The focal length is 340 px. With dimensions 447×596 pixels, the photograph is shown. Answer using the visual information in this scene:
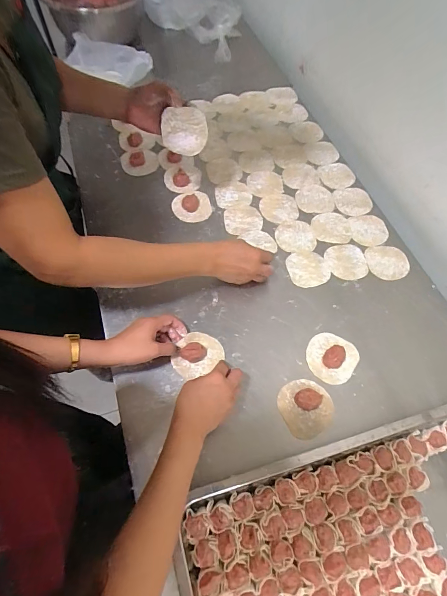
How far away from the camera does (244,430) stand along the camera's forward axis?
0.514 meters

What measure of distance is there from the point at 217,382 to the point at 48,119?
456 millimetres

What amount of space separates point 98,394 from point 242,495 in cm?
95.7

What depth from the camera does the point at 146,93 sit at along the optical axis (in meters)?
0.596

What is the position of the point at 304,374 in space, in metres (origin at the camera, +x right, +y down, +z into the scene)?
(0.132, 0.126, 0.557)

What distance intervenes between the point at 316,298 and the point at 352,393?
174 millimetres

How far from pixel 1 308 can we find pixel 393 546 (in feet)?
2.317

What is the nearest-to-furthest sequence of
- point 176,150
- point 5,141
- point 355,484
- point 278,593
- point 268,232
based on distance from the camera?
point 5,141 → point 278,593 → point 355,484 → point 176,150 → point 268,232

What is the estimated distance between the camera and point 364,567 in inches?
16.24

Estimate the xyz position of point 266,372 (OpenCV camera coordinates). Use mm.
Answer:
(70, 122, 555)

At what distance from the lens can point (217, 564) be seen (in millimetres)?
410

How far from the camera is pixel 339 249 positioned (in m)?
0.678

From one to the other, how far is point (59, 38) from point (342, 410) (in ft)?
4.646

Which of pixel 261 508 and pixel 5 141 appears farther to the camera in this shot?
pixel 261 508

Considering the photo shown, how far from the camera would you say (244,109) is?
0.871 meters

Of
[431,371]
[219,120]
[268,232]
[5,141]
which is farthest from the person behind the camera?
[219,120]

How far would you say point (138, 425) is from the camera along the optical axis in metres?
0.513

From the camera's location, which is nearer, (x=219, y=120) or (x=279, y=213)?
(x=279, y=213)

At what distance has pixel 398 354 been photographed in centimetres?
57.1

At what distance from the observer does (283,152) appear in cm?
80.2

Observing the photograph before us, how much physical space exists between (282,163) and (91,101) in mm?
414

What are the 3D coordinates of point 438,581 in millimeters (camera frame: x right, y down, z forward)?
(258, 340, 409)

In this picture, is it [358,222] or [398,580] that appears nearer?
[398,580]
